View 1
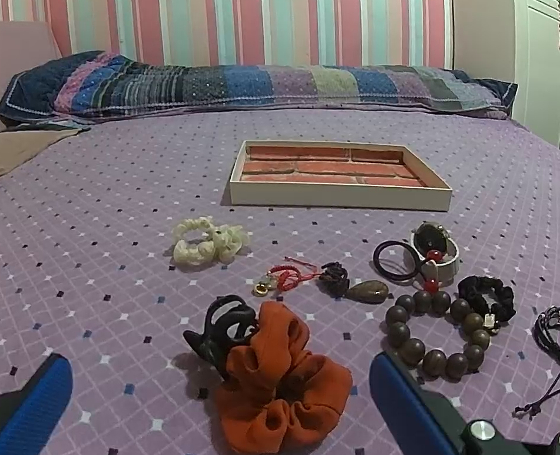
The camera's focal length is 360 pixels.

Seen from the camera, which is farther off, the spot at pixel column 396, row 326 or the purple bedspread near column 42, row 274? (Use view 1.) I think the purple bedspread near column 42, row 274.
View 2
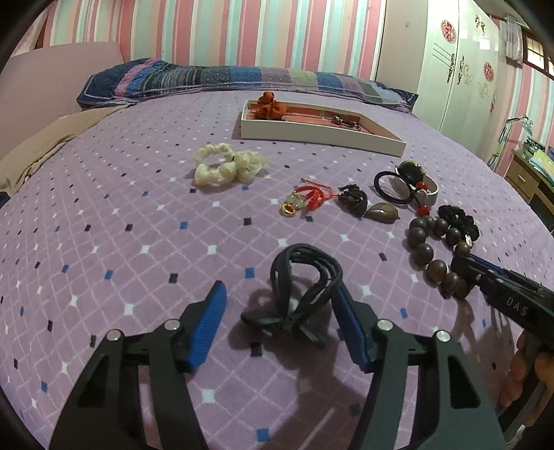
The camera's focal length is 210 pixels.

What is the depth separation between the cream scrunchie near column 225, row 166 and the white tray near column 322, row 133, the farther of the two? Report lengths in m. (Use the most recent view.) By about 0.142 meters.
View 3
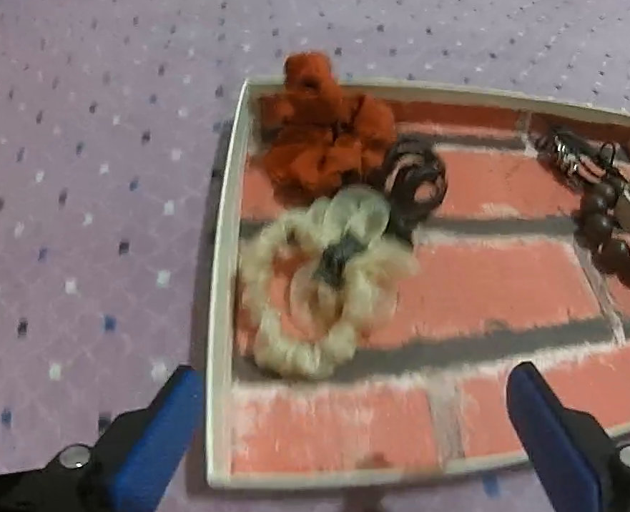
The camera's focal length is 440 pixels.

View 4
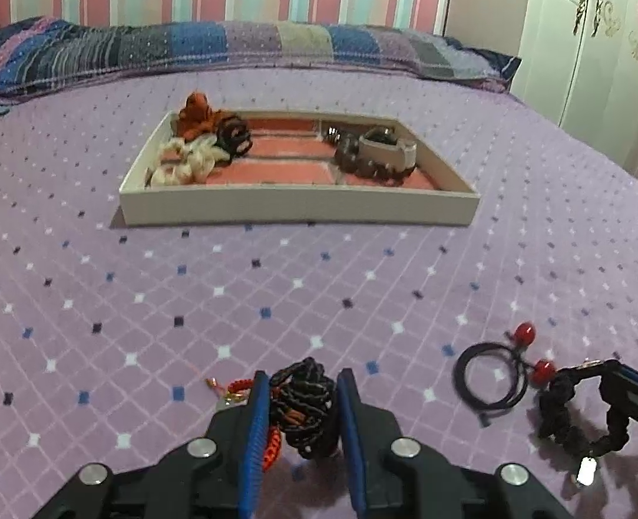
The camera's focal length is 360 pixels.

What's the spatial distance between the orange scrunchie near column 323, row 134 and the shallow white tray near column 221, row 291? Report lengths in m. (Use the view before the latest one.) Just about 0.107 meters.
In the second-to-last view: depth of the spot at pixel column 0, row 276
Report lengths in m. Looks like 0.208 meters.
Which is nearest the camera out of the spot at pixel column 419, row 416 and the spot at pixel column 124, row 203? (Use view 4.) Going with the spot at pixel column 419, row 416.
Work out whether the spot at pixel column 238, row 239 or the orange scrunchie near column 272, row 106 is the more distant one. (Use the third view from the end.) The orange scrunchie near column 272, row 106, it's more distant.
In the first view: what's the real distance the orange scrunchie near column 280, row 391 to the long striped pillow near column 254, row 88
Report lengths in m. Straight line: 1.182 meters.
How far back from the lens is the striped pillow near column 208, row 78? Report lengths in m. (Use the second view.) Looks like 0.862 meters.
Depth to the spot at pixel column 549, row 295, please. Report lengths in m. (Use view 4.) About 0.265 meters from the camera.
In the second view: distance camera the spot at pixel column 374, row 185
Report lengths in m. Its depth is about 0.239 meters.
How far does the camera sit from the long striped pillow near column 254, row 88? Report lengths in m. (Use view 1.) 1.228 meters, roughly.
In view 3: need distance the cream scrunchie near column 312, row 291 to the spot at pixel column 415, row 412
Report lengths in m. Looks like 0.071 meters.
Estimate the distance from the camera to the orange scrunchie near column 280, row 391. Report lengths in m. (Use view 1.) 0.210 meters, roughly.
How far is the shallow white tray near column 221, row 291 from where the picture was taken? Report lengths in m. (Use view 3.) Roughly 0.179 meters.
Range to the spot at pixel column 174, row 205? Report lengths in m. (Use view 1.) I'd say 0.500 meters.
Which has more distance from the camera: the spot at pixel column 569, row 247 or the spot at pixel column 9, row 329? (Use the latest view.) The spot at pixel column 569, row 247 sits farther back.
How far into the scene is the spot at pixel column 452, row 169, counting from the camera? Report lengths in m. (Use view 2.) I'd estimate 0.406 meters.
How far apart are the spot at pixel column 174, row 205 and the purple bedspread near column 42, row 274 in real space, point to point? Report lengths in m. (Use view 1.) I'd say 0.217 meters.
